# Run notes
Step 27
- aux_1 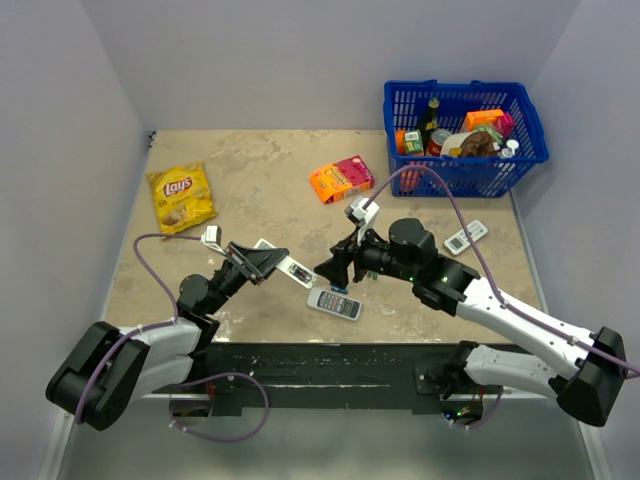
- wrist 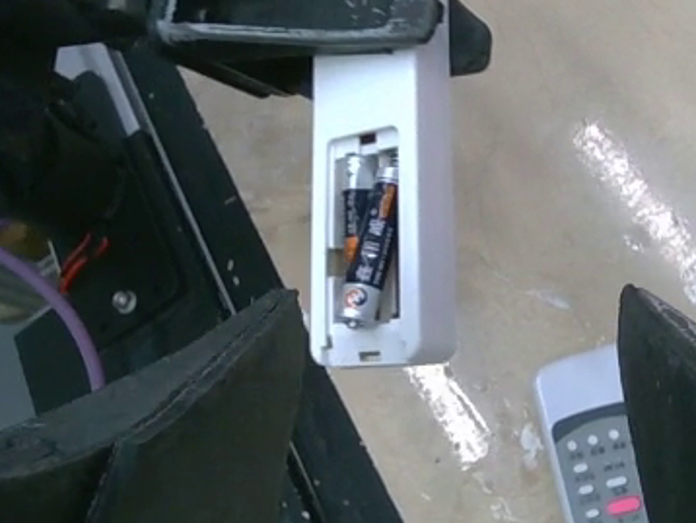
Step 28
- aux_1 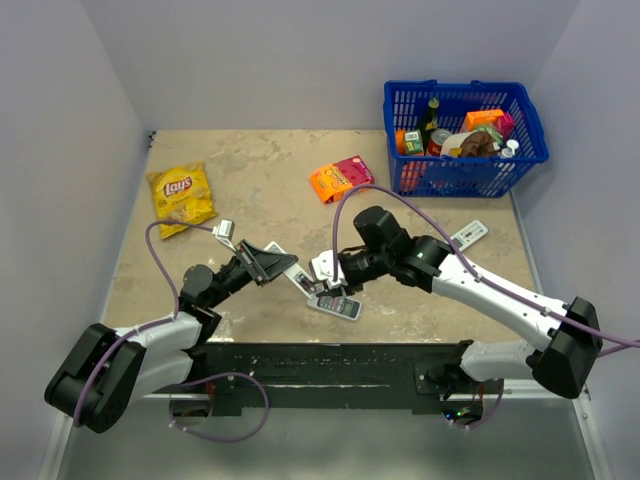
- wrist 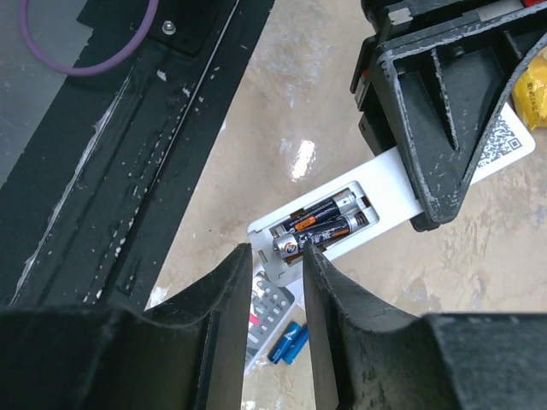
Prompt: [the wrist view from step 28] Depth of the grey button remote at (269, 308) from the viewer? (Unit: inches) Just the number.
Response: 12.4

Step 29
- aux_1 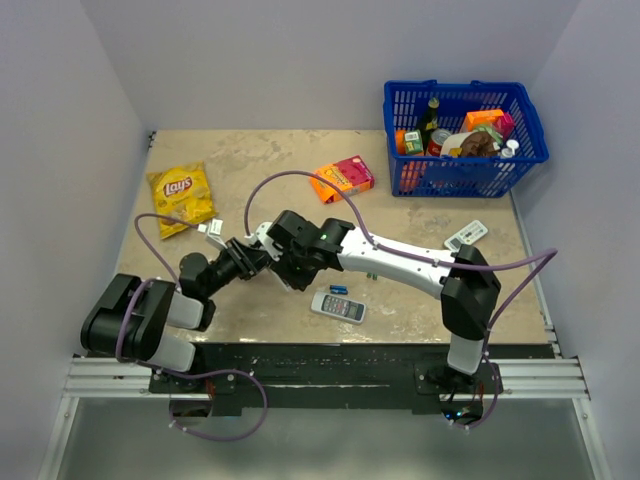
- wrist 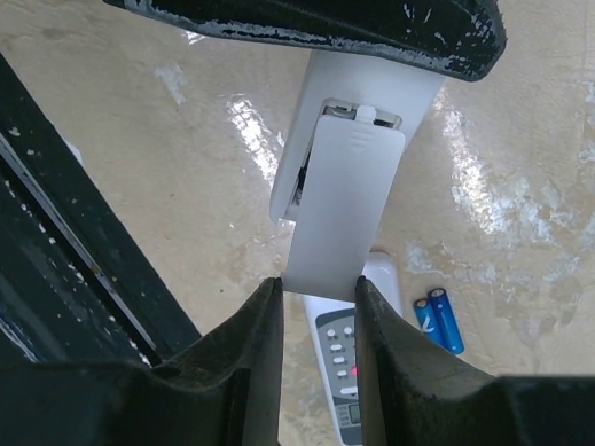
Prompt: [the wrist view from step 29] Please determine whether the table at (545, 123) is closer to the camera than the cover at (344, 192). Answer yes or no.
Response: no

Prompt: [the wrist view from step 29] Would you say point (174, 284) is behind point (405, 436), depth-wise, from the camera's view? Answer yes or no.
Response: yes

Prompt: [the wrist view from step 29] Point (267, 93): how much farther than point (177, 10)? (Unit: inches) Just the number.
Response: 5.4

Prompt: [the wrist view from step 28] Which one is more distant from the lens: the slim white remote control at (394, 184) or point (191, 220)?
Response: point (191, 220)

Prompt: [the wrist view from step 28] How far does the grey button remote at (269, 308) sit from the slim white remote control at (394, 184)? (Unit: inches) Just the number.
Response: 7.7

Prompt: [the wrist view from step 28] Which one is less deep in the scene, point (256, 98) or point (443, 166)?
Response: point (443, 166)

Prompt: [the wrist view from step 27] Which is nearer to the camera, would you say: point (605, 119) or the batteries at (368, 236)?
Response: batteries at (368, 236)

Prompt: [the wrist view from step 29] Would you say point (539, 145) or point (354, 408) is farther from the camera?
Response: point (354, 408)

